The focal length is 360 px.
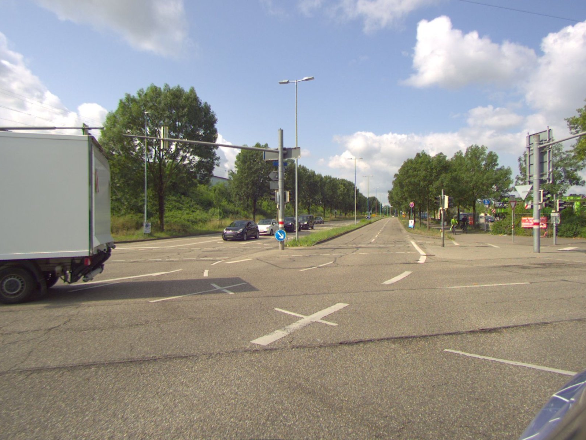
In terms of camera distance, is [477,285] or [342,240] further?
[342,240]

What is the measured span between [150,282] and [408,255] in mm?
11738

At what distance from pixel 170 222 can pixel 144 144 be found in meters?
9.08

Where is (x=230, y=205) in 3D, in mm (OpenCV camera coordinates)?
(-10846, -2348, 62214)

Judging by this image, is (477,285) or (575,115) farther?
(575,115)

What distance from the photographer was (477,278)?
1062 centimetres

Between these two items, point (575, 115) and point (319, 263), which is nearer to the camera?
point (319, 263)

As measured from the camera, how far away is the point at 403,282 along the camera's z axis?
31.9ft

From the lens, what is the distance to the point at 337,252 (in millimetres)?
18431

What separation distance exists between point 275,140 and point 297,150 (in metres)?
1.29

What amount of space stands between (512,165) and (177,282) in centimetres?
4315

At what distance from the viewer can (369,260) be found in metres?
15.1

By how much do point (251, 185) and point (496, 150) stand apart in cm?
3204

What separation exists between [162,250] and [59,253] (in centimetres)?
1215

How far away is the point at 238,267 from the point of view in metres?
12.8

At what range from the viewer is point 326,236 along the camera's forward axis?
27.7 m

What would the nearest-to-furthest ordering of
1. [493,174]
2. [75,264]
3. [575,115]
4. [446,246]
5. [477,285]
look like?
[75,264]
[477,285]
[446,246]
[575,115]
[493,174]

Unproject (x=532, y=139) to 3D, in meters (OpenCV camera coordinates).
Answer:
(12.64, -4.09, 19.96)

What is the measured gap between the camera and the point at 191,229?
39312mm

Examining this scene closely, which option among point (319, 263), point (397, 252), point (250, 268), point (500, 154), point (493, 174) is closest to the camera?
point (250, 268)

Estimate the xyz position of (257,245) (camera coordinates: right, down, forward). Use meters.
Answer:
(-2.26, 1.51, 22.66)

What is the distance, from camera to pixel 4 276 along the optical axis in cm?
638

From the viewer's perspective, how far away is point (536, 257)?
1656 centimetres
